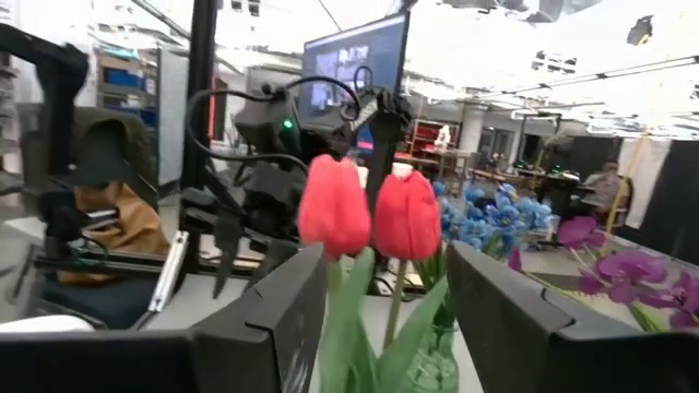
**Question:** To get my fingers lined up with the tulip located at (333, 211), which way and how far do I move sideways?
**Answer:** 1.9 cm to the left

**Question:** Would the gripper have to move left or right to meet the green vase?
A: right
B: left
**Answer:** A

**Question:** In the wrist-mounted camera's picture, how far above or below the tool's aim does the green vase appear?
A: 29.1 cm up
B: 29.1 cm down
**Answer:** B

